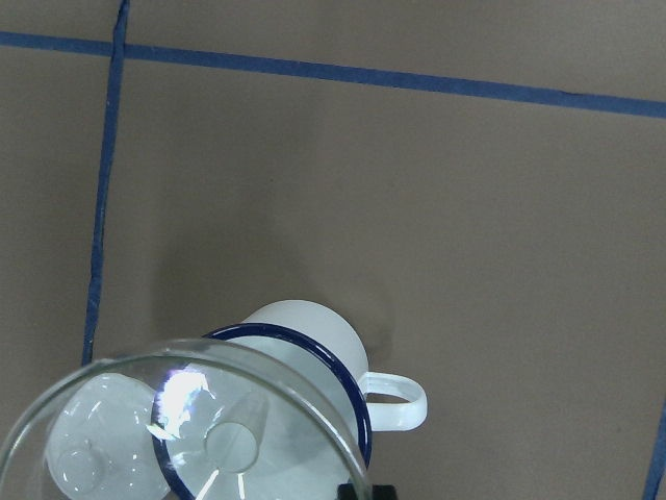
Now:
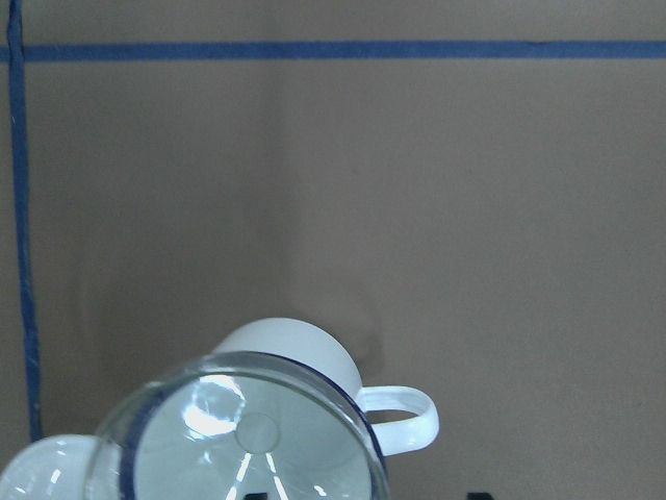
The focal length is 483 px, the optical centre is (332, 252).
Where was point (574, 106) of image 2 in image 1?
[596, 154]
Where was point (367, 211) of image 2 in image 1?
[396, 222]
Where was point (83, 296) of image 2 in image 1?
[146, 259]
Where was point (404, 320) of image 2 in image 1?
[414, 321]
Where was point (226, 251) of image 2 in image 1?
[269, 239]
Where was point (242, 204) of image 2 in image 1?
[289, 201]
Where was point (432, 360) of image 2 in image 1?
[434, 360]
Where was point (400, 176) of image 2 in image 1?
[429, 195]
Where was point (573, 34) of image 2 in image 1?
[605, 89]
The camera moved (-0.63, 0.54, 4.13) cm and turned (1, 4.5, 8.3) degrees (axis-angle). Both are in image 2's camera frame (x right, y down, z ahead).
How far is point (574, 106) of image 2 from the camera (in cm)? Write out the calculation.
Match in image 1: (596, 154)
Lens distortion: small
Without the rotation = (596, 154) rotated by (-1, -4.5, -8.3) degrees = (533, 133)
Disparity in x = 533 − 574 = -41 px
Pixels from centre = 533 − 332 = 201 px
Depth = (focal length × move right − pixels from centre × move ahead) ÷ disparity = (483 × (-0.63) − 201 × 4.13) ÷ (-41) = (-304.29 − 830.13) ÷ (-41) = -1134.42 ÷ (-41) = 27.7 cm
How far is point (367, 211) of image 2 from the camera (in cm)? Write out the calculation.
Match in image 1: (396, 222)
Lens distortion: small
Without the rotation = (396, 222) rotated by (-1, -4.5, -8.3) degrees = (353, 224)
Disparity in x = 353 − 367 = -14 px
Pixels from centre = 353 − 332 = 21 px
Depth = (focal length × move right − pixels from centre × move ahead) ÷ disparity = (483 × (-0.63) − 21 × 4.13) ÷ (-14) = (-304.29 − 86.73) ÷ (-14) = -391.02 ÷ (-14) = 27.9 cm
